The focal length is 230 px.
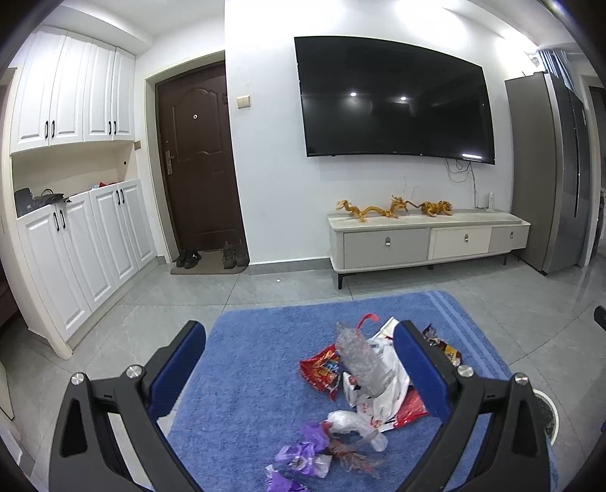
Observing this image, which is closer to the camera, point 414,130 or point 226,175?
point 414,130

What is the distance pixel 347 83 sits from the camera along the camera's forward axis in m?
1.153

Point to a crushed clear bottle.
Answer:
[362,361]

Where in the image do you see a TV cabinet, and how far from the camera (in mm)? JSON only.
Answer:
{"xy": [428, 240], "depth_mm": 1345}

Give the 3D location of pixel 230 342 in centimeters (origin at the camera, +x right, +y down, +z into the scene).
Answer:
(-14.8, 18.6, 45.7)

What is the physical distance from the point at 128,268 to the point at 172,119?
152.5cm

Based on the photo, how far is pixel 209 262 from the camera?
204.9 cm

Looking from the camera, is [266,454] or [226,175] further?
[226,175]

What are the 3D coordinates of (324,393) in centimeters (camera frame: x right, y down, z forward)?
(3.9, 22.3, 32.6)

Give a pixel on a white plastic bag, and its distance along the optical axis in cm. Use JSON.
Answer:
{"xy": [390, 394], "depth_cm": 26.4}

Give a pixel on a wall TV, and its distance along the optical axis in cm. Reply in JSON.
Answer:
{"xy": [394, 102], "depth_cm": 119.0}

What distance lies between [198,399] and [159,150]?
8.026 ft

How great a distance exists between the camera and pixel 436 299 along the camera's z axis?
50.2 cm

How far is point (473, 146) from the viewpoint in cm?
126.5

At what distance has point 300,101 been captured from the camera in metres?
1.282

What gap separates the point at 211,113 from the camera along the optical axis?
181.9 cm

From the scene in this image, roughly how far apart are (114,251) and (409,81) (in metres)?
2.590

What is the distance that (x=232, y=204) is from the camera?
2.162 metres

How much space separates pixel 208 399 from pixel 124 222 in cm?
200.8

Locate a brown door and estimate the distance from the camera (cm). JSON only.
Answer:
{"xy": [197, 159], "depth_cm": 199.9}

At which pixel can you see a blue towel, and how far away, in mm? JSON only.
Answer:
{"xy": [250, 363], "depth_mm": 401}

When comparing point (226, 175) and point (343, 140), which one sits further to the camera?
point (226, 175)

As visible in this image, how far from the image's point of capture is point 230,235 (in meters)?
2.272
